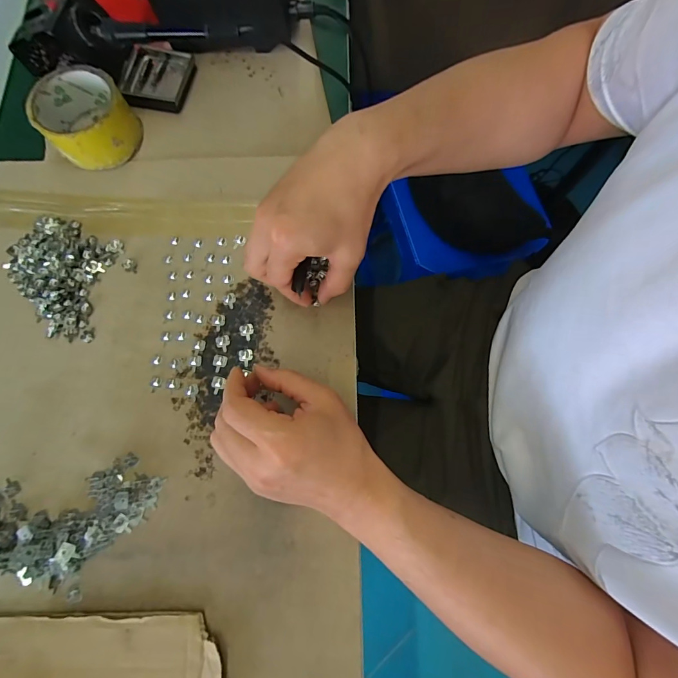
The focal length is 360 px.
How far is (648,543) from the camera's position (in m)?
0.23

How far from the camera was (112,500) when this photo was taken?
301 millimetres

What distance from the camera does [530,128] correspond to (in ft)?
1.03

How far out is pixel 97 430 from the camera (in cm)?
32.4

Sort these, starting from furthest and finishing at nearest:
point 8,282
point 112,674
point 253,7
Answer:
point 253,7
point 8,282
point 112,674

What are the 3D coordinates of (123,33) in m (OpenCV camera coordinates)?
(-0.214, -0.304, 0.359)

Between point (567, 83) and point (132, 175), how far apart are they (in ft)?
1.37

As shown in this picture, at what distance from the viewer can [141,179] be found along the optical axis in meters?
0.39

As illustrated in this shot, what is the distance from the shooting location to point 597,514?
10.90 inches

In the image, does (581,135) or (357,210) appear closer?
(357,210)

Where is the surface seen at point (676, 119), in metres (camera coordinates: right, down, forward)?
(0.212, -0.138, 0.227)

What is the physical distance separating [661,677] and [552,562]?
79 millimetres

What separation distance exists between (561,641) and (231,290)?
376 millimetres

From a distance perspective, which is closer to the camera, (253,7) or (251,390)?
(251,390)

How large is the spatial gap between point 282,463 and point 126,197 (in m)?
0.33

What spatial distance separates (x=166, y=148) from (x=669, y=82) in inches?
17.19

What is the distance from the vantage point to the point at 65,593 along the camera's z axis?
29.1 centimetres

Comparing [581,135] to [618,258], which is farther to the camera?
[581,135]

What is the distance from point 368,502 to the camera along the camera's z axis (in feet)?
0.86

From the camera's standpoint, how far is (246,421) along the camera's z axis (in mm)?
244

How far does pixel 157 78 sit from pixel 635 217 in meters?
0.48

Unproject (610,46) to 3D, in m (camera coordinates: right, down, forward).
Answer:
(0.203, -0.219, 0.270)

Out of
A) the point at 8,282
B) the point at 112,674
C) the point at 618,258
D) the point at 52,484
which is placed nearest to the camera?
the point at 618,258
